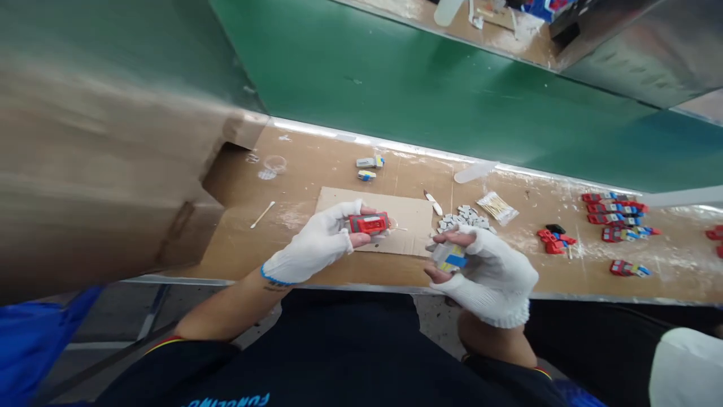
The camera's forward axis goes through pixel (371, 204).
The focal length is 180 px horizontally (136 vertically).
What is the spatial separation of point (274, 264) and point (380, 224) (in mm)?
138

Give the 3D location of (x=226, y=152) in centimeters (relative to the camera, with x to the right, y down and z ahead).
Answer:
(-28.2, -13.4, 34.4)

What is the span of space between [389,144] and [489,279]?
1.244 ft

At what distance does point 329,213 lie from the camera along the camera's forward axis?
220mm

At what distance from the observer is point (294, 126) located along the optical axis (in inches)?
15.30

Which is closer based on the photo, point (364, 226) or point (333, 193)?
point (364, 226)

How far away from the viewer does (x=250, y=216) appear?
31.8cm

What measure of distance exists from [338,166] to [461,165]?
1.002 feet

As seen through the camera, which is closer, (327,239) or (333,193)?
(327,239)

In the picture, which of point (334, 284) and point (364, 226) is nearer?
point (364, 226)

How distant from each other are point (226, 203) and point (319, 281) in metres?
0.254

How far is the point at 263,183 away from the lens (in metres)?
0.337

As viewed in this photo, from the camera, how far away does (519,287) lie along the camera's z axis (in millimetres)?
148

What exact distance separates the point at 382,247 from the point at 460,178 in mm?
286

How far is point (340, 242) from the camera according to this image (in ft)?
0.605

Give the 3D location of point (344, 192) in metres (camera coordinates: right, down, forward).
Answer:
(-0.054, -0.033, 0.359)

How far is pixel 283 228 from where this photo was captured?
324mm

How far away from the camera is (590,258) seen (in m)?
0.464

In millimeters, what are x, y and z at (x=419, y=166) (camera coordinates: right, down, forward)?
(114, -119, 416)

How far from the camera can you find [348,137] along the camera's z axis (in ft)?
1.329

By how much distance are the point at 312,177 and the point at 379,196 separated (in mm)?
147
